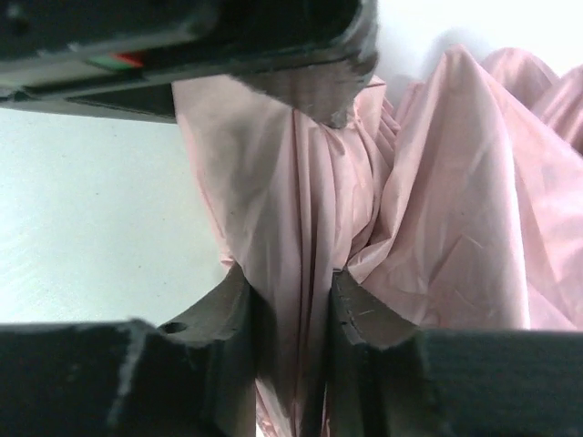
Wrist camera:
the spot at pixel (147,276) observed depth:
139 mm
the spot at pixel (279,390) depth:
112 mm
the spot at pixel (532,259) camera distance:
186 mm
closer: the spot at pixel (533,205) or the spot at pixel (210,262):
the spot at pixel (210,262)
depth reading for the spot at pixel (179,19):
37 mm
